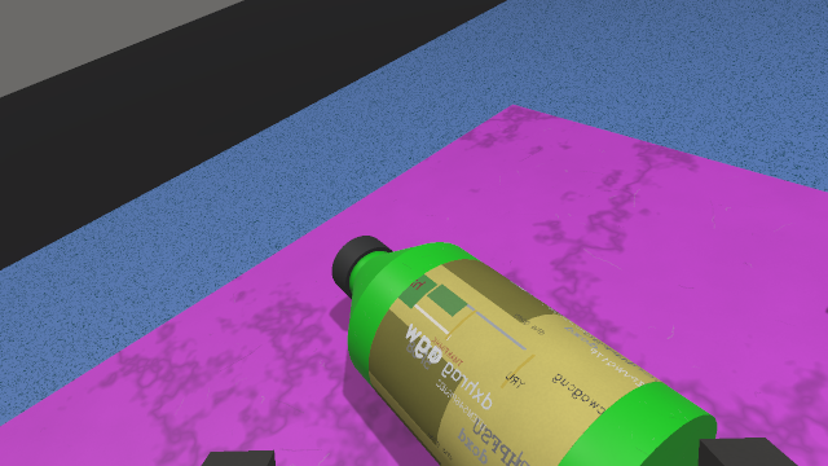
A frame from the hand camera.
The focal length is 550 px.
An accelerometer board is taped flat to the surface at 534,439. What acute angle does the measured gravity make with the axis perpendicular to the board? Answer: Approx. 32°
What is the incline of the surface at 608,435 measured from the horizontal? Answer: Approx. 7°
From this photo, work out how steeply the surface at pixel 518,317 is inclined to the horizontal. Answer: Approx. 15°
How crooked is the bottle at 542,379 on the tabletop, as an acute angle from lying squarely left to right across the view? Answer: Approx. 54°
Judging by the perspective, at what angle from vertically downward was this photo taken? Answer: Approx. 53°
